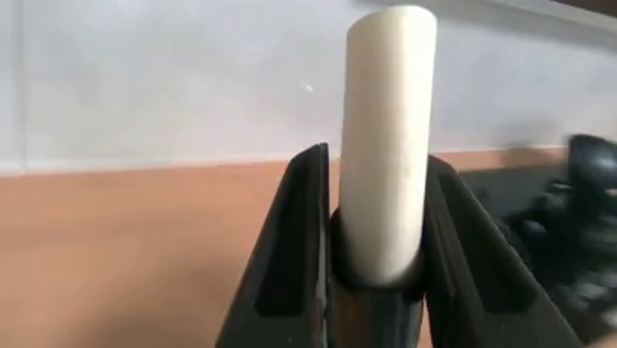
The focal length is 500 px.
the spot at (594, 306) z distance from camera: 82.7 centimetres
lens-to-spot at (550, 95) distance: 111.9 centimetres
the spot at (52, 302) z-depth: 52.9 centimetres
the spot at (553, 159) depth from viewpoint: 122.9 centimetres
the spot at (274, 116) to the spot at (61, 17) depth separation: 24.9 centimetres
